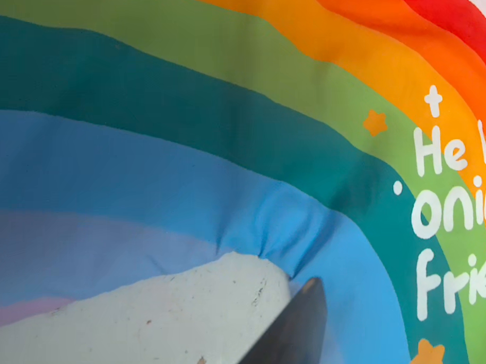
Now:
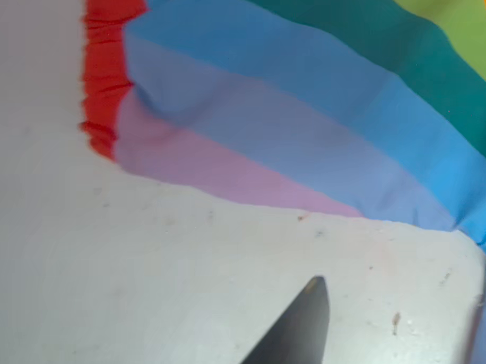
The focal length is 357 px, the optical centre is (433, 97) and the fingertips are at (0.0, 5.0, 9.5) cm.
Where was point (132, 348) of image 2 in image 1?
out of view
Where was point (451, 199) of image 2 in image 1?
[202, 224]
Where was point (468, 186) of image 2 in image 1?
[220, 201]
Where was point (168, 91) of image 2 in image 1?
out of view
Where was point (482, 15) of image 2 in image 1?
[174, 0]
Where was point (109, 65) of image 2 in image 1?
out of view
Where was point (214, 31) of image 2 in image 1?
out of view
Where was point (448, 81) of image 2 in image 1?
[146, 93]
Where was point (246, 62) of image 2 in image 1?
out of view
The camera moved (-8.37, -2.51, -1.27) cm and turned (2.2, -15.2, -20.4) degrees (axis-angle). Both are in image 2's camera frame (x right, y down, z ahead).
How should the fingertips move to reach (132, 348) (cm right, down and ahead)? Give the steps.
Match in image 1: out of view, so can't triangulate
Depth ≈ 15.9 cm
Right of the camera ≈ -13.5 cm
Down from the camera ≈ 10.5 cm
Offset = (right, down, depth) - fingertips = (-13.5, 10.5, 15.9) - (0.0, 5.0, 9.5) = (-13.5, 5.5, 6.4) cm
Would closing now pinch that exact spot? no
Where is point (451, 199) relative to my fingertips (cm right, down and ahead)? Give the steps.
Match in image 1: (202, 224)
Lens distortion: small
Corrected for the turn = (202, 224) rotated by (-2.2, 15.2, 20.4) degrees = (289, 159)
Parallax in x = 289 - 451 = -162 px
Pixels from centre = 289 - 433 = -144 px
Depth = (focal length × move right - pixels from centre × move ahead) / parallax = (357 × (-8.37) - (-144) × (-1.27)) / (-162) = (-2988.09 - 182.88) / (-162) = -3170.97 / (-162) = 19.6 cm
Right of the camera ≈ 1.0 cm
Down from the camera ≈ 5.3 cm
Offset = (right, down, depth) - fingertips = (1.0, 5.3, 19.6) - (0.0, 5.0, 9.5) = (1.0, 0.3, 10.1) cm
Would closing now pinch that exact spot? no
